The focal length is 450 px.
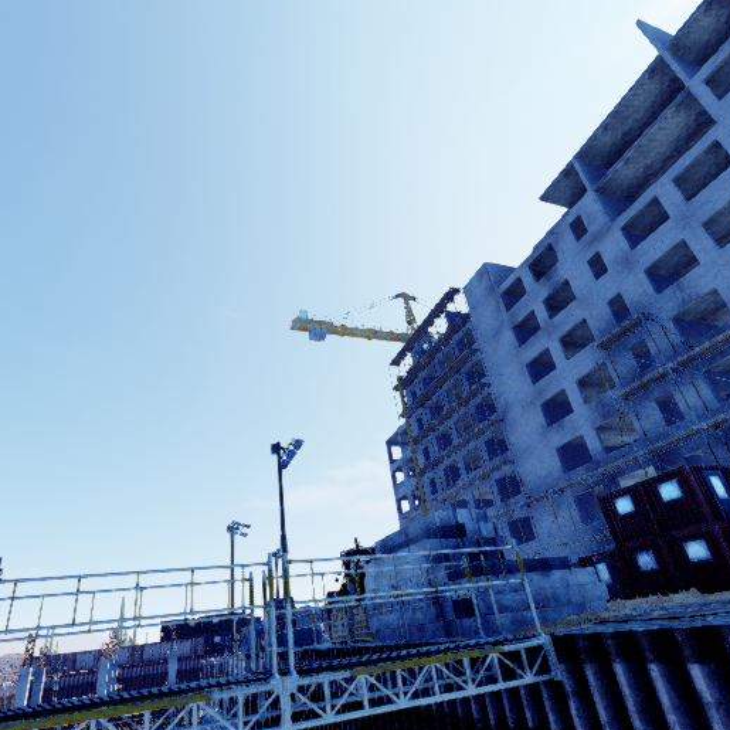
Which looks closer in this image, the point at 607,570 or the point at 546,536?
the point at 607,570

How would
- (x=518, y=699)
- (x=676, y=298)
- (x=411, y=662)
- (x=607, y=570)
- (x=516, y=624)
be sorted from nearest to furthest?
(x=411, y=662), (x=518, y=699), (x=516, y=624), (x=607, y=570), (x=676, y=298)

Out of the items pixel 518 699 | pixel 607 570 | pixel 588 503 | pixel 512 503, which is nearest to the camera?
pixel 518 699

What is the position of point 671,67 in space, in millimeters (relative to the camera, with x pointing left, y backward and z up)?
(-19995, -32668, 19341)

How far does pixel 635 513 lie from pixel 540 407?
57.3ft

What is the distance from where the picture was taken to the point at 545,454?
126ft

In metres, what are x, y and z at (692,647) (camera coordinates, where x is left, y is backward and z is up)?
(-3.57, -4.97, -3.11)

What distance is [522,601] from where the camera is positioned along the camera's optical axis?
973 cm

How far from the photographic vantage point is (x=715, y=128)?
29.4 metres

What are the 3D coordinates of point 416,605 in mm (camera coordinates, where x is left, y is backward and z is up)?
(-1297, -11364, -6263)

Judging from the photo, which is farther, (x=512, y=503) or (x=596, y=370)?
(x=512, y=503)

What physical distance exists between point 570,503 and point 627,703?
3315 centimetres

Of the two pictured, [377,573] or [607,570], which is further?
[607,570]

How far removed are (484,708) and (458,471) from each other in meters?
46.2

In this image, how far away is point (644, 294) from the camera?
32.1 m

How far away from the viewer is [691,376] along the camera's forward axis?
94.2 ft

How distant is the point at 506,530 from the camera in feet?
136

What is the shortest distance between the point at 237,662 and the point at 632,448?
104 ft

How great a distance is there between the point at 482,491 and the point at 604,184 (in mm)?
30245

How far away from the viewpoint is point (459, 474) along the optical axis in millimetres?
52647

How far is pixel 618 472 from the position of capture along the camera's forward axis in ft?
105

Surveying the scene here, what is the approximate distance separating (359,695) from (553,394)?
3536cm

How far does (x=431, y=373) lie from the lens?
5823 cm
